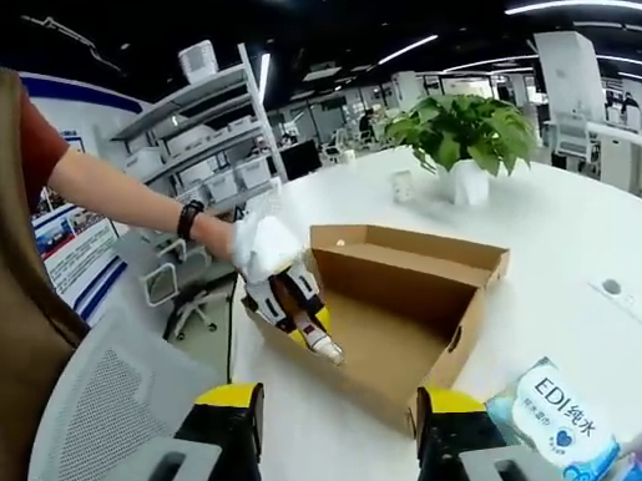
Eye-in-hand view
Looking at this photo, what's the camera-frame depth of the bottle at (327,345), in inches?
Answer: Somewhere near 12.8 inches.
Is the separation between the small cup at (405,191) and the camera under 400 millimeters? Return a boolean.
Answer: false
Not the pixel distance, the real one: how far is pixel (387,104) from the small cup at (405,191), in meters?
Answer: 5.857 meters or so.
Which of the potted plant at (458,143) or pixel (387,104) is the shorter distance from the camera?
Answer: The closer one is the potted plant at (458,143).
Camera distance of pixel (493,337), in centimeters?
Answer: 26.6 centimeters or so.
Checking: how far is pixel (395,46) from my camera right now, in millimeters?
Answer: About 4161 millimeters.
